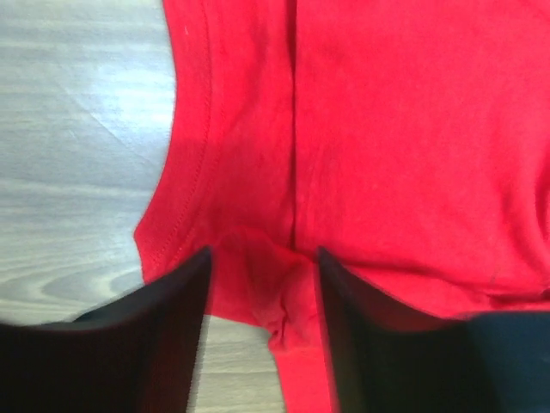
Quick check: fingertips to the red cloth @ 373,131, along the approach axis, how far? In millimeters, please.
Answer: The approach-axis offset between the TCP and the red cloth @ 373,131 is 62 millimetres.
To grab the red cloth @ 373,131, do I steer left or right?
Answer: Compared with the jaws, the red cloth @ 373,131 is off to the right.
